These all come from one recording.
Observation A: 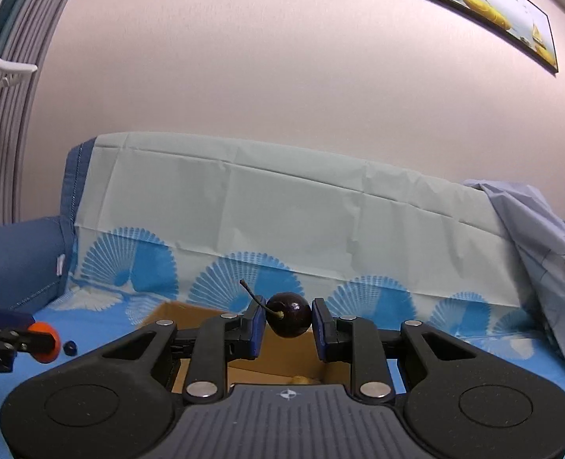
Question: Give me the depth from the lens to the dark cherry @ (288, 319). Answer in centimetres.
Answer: It's about 12.3cm away.

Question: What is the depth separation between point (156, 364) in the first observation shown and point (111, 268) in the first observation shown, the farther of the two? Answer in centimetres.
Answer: I'd say 57.2cm.

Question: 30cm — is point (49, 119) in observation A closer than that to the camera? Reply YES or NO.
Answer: NO

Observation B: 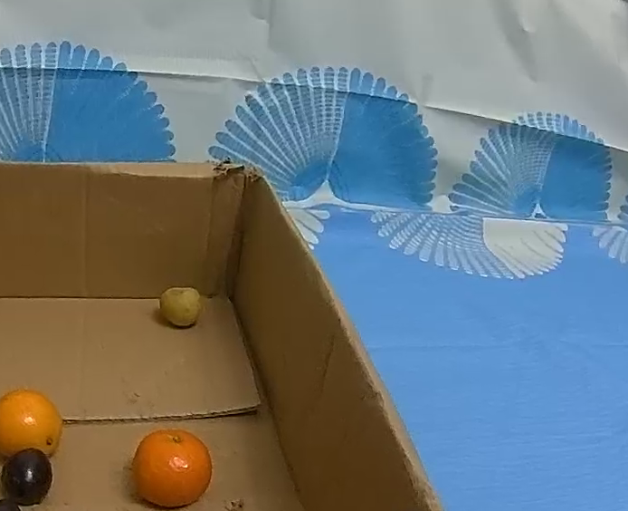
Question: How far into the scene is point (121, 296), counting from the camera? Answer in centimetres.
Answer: That's 47.3cm.

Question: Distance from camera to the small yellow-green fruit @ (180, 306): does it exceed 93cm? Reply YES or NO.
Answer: NO

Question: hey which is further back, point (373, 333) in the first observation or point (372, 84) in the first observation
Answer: Point (372, 84) in the first observation is farther.

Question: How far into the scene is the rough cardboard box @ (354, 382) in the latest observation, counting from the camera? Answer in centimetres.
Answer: Approximately 27.1cm.

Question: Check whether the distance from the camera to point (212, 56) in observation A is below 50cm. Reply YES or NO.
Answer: NO

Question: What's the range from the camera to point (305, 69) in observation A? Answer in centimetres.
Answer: Somewhere near 81.1cm.

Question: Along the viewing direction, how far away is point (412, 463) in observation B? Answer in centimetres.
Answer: Its depth is about 21.9cm.

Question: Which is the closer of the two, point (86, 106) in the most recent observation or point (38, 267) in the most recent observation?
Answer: That would be point (38, 267) in the most recent observation.

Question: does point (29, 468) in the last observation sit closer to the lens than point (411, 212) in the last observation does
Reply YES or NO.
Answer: YES

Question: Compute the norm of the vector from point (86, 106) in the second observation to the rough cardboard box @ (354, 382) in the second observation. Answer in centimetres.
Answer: Somewhere around 47.5cm.

